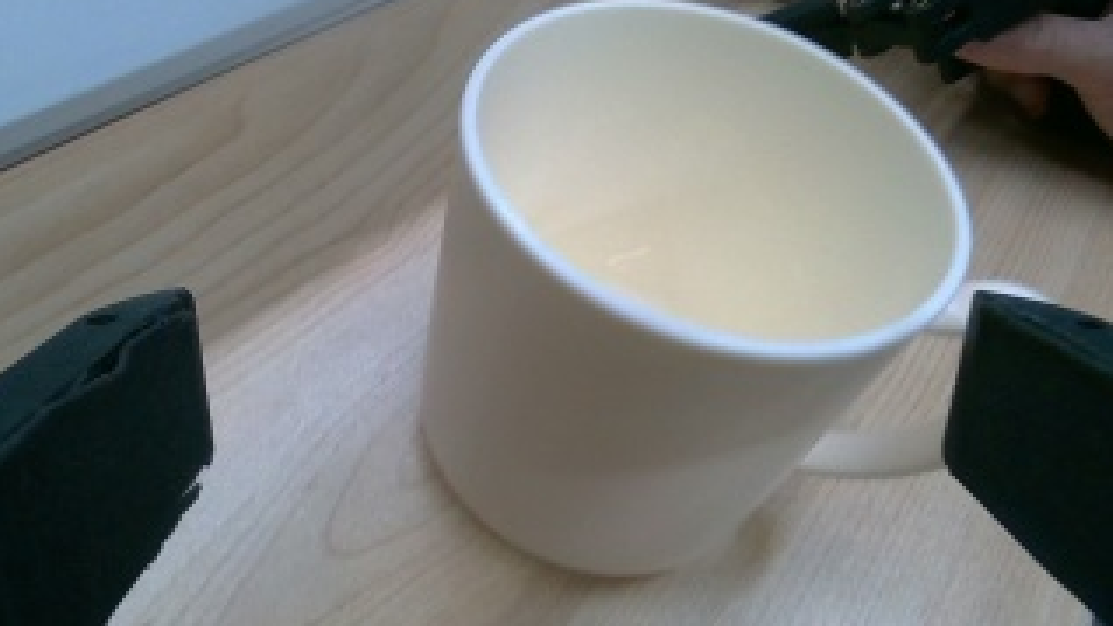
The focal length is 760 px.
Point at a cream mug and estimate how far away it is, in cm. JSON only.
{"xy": [705, 246], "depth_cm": 17.9}
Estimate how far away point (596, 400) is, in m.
0.12
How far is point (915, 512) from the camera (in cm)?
19.0
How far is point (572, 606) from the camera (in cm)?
16.5
